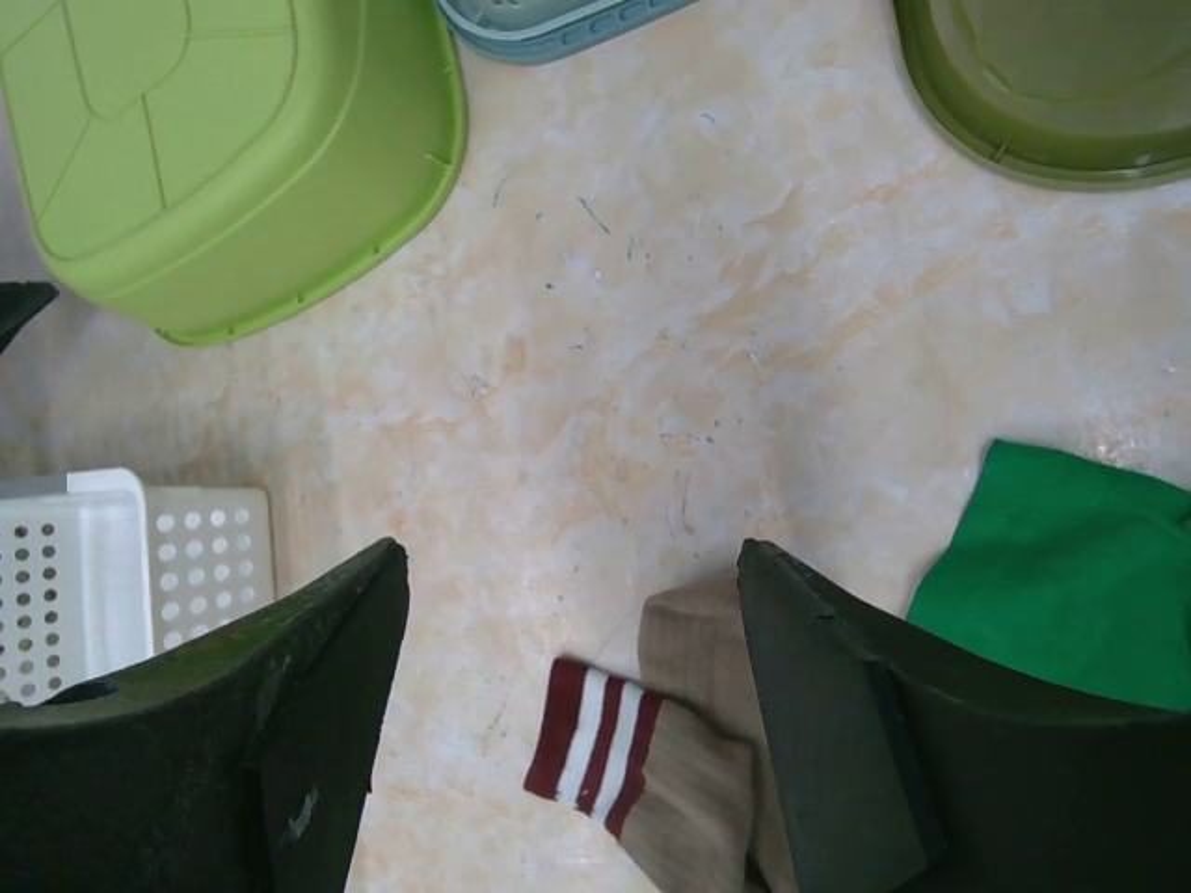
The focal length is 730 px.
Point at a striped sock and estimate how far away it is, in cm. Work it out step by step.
Position in the image: (626, 754)
Edge pixels: (544, 721), (746, 844)
Size in pixels = √((746 − 544)² + (844 − 721)²) = 237 px
Actual size ≈ 10.5 cm
Depth = focal length × actual size ÷ size in pixels = 730 × 10.5 ÷ 237 = 32.3 cm
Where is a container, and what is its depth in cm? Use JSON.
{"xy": [226, 157], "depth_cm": 33.5}
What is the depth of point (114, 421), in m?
0.497
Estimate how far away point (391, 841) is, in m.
0.394
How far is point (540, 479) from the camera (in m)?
0.355
